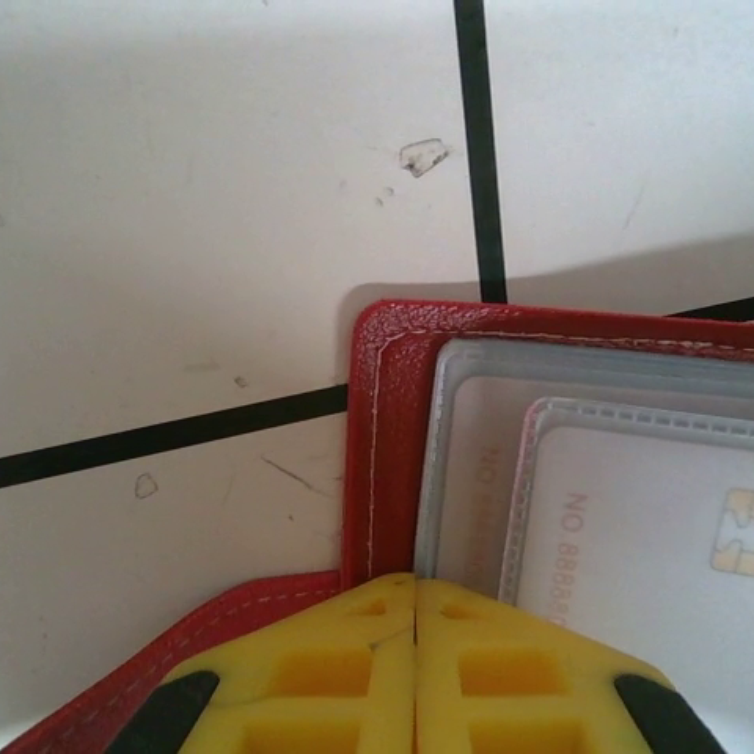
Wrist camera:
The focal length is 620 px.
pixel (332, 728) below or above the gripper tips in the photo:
below
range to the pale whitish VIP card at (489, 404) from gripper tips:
3 cm
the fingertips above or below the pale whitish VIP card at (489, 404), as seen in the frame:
below
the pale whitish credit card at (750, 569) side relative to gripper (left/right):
right
